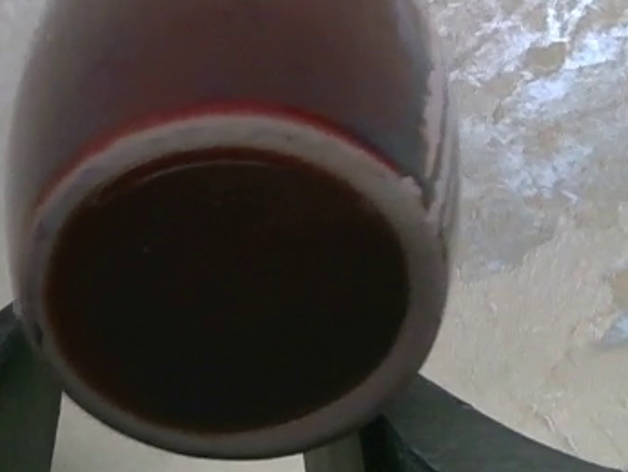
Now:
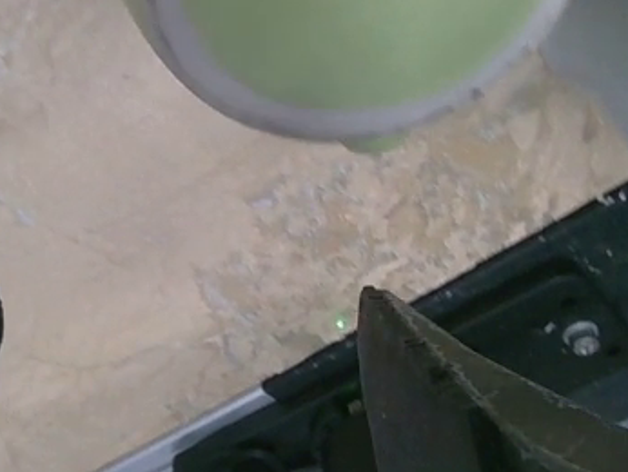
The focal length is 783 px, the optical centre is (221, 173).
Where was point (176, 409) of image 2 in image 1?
out of view
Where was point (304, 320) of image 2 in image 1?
out of view
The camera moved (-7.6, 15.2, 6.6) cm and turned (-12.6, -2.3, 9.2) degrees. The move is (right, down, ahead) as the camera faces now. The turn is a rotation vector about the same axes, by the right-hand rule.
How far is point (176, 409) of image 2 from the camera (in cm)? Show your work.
Same point in image 1: out of view, so can't triangulate
Depth ~ 34.0 cm
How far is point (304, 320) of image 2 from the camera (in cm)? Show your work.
Same point in image 1: out of view, so can't triangulate
Depth ~ 30.3 cm
